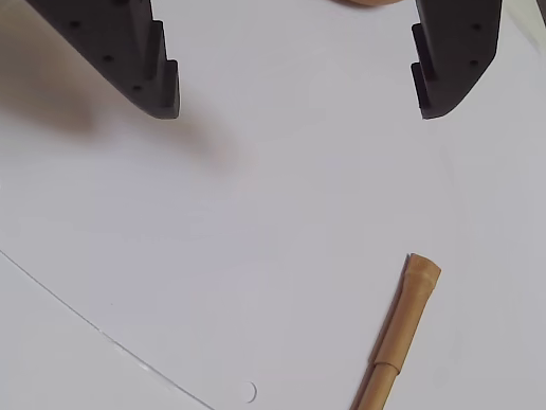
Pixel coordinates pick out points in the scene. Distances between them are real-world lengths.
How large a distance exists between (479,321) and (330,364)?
0.173 m

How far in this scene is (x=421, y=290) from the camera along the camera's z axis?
221mm

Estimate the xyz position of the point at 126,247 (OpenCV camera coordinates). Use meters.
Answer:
(-0.080, 0.023, 0.135)

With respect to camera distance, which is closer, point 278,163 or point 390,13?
point 278,163

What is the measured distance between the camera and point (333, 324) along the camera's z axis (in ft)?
0.611

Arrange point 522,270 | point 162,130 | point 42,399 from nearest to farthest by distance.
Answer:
point 42,399 < point 162,130 < point 522,270

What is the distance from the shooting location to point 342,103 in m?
0.229

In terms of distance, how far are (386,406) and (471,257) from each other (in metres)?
0.161

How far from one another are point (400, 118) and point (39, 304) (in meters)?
0.301

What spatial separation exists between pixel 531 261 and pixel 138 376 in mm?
406

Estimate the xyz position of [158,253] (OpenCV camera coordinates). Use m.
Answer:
(-0.065, 0.028, 0.142)

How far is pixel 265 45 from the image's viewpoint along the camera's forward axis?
204 millimetres

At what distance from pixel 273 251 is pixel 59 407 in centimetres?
13.3

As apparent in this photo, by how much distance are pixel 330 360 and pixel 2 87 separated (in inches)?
9.88

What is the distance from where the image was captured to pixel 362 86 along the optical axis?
24.3 centimetres

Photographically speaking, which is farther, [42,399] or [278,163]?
[278,163]

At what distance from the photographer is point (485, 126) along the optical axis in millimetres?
322

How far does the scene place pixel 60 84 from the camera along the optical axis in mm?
134

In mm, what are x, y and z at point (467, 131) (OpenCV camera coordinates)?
(210, -79, 303)

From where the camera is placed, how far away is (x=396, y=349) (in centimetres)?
19.9

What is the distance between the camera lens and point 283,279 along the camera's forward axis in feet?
0.573

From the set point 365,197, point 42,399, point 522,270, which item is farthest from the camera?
point 522,270

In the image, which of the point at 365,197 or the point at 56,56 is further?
the point at 365,197
